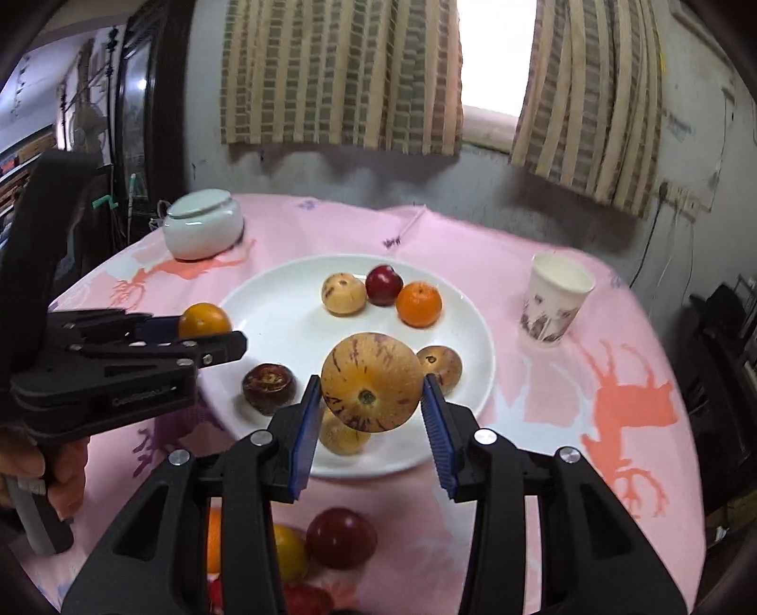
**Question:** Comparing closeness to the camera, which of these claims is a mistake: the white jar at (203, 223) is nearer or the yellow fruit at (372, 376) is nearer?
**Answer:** The white jar is nearer.

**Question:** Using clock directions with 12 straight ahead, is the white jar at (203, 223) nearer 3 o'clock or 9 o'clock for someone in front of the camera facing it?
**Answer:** 3 o'clock.

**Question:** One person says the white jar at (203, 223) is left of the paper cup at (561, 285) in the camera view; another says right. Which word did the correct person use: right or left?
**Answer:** Left.

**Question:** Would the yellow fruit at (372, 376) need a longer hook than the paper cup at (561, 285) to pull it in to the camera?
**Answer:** No.

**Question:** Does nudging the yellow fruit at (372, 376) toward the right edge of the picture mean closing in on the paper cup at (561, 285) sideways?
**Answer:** Yes.

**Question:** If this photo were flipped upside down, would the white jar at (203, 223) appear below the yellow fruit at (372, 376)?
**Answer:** Yes.

